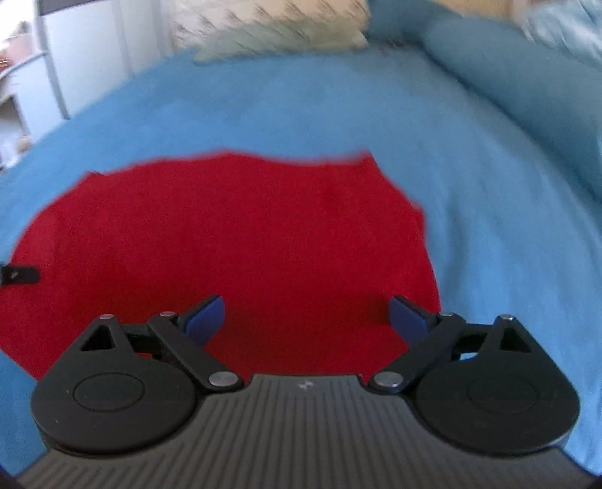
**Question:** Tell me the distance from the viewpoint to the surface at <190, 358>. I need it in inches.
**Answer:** 2.6 in

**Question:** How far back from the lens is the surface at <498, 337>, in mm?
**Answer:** 68 mm

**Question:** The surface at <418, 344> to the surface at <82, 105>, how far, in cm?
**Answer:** 128.8 cm

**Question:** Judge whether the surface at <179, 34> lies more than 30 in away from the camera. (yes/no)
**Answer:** yes

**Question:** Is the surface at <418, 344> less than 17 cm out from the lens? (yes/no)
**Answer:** yes

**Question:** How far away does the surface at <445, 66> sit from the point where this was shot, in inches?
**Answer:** 26.0 in

